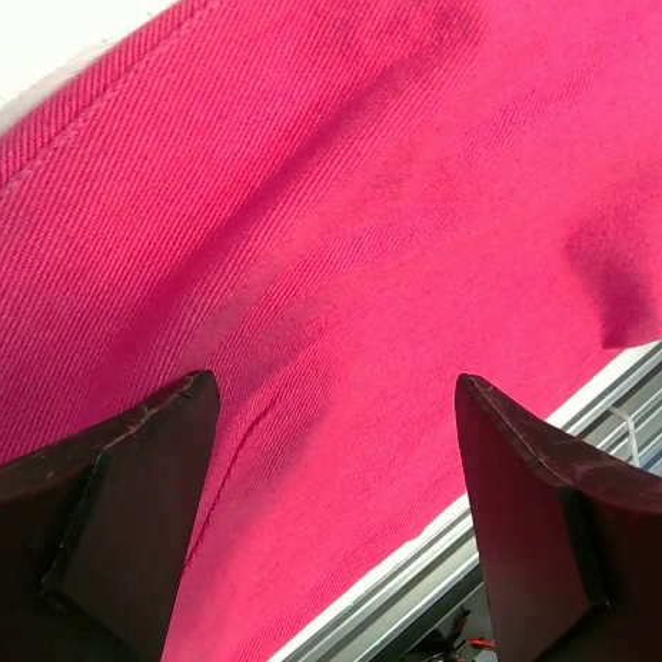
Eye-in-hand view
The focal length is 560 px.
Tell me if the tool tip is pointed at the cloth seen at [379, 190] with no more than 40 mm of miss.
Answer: Yes.
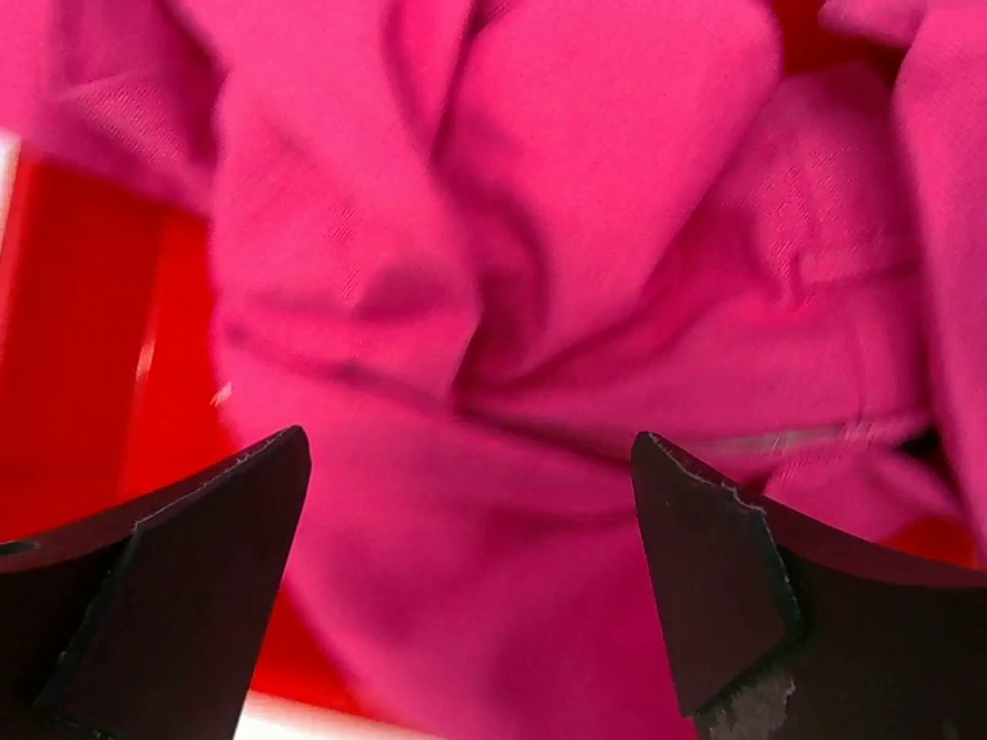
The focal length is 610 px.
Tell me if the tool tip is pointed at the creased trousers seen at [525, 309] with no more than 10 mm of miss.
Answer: No.
